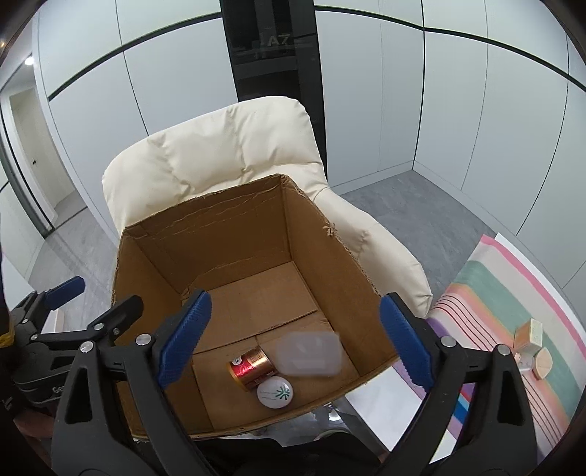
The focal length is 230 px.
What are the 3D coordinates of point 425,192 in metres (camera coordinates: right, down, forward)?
(0.846, -0.245, 1.257)

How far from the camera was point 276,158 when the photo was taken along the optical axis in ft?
1.610

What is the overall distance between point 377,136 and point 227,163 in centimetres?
99.3

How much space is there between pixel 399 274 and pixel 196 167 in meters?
0.457

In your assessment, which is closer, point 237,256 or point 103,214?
point 237,256

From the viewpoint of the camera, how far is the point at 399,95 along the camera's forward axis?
1.014 m

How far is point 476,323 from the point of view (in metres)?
0.281

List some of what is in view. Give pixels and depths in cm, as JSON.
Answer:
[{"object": "open brown cardboard box", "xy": [322, 249], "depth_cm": 28.8}, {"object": "cream padded chair", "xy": [219, 154], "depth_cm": 46.6}, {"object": "round white lid", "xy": [275, 393], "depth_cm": 28.2}]

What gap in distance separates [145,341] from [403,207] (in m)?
1.326

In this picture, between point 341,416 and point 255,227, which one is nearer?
point 341,416

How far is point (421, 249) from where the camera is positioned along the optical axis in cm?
96.7

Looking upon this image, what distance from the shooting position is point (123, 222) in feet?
1.242

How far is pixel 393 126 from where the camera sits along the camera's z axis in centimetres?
114.6

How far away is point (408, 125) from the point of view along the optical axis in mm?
1187

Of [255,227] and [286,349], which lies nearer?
[286,349]

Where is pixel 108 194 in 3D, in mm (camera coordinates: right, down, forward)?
(-401, -79, 362)

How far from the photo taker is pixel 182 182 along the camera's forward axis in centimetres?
45.8

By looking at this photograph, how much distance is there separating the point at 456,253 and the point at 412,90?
96.6 centimetres
